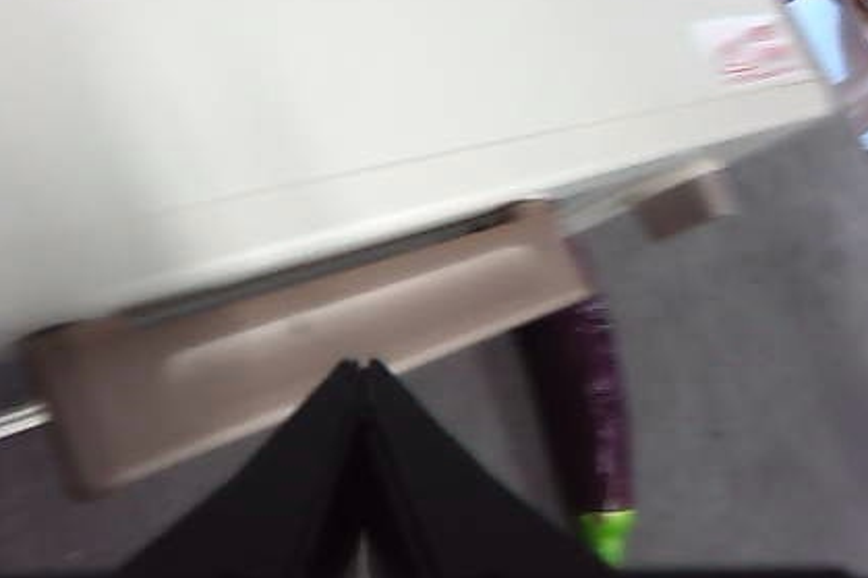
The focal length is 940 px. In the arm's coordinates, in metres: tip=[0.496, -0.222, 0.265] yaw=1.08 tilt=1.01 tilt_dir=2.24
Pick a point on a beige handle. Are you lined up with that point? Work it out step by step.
Beige handle: pixel (301, 349)
Going straight down, the gripper lands at: (253, 484)
Gap right in the image ≈ 0.015 m
Gap up in the image ≈ 0.029 m
Image right, in the arm's axes = (cos(yaw), sin(yaw)) = (cos(1.08), sin(1.08)) = (0.471, 0.882)
Image up, in the arm's axes = (-sin(yaw), cos(yaw)) = (-0.882, 0.471)
Move = gap right × image right + gap up × image up = 0.015 × (0.471, 0.882) + 0.029 × (-0.882, 0.471) = (-0.019, 0.027) m
Target = tip + move = (0.496, -0.222) + (-0.019, 0.027) = (0.477, -0.195) m
Length of the move = √((-0.019)² + 0.027²) = 0.033 m
Lined up (within 0.02 m)? 0.033 ≥ 0.02, so no
